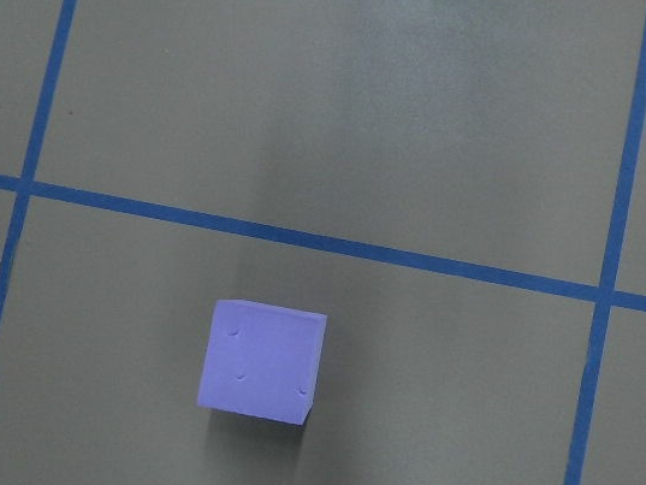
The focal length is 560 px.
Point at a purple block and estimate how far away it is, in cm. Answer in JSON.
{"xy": [262, 360], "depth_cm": 31.2}
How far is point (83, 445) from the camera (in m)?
0.376
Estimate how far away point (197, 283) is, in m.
0.379
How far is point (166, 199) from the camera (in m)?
0.385
